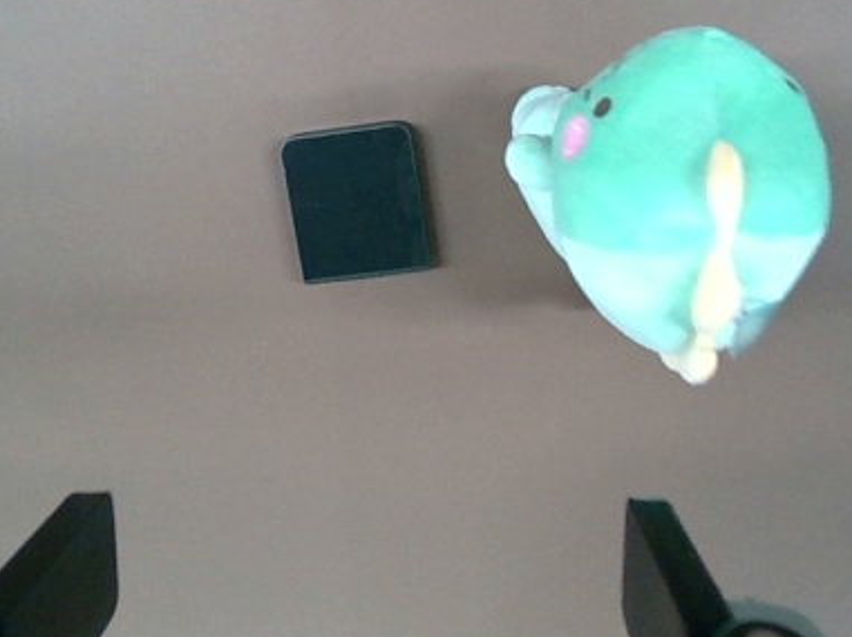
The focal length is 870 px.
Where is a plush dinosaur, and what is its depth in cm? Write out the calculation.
Position in the image: (676, 179)
Edge pixels: (609, 68), (773, 308)
Size in the image = sqrt((773 - 609)^2 + (308 - 68)^2) = 291 px
Real size: about 10.5 cm
Distance = focal length * real size / size in the image = 870 * 10.5 / 291 = 31.4 cm
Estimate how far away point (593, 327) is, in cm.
49.4
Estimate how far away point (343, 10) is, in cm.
46.0
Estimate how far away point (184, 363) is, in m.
0.508
